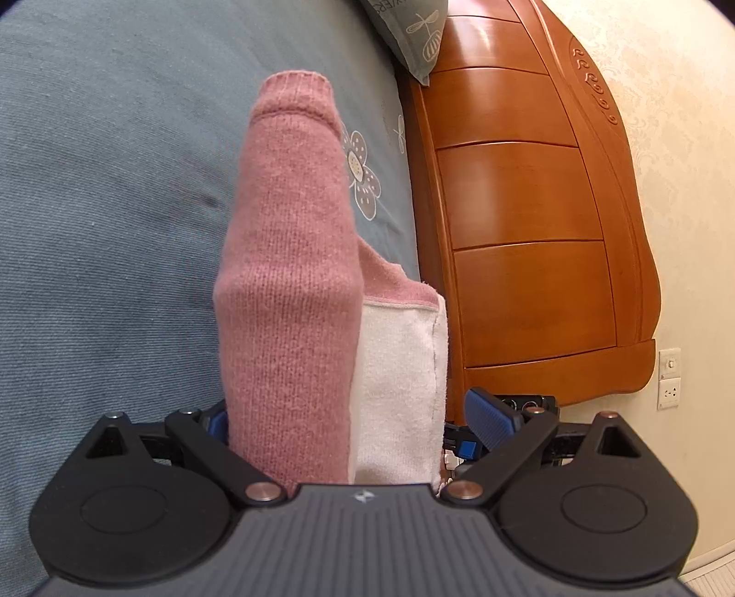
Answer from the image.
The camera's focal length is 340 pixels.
**Can you tell if the blue bedspread seen at (101,206) is closer to the camera than the grey pillow seen at (408,32)?
(a) No (b) Yes**
b

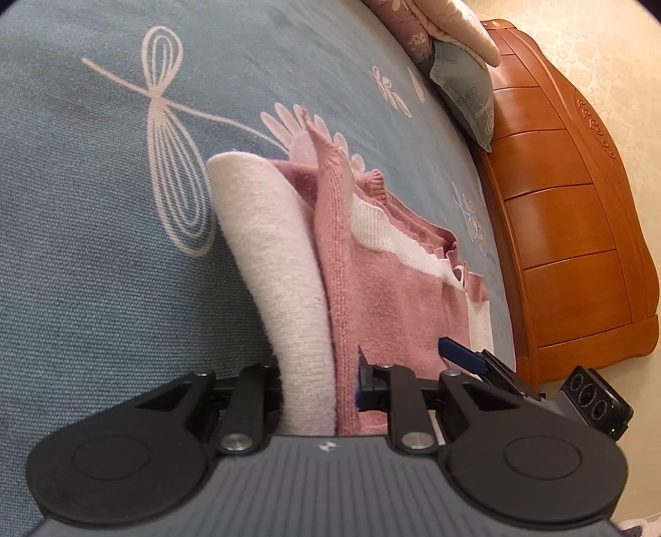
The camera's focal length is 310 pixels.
**Can you tell if the spot at pixel (291,329) is closer to the camera than the grey-green pillow seen at (467,91)?
(a) Yes (b) No**
a

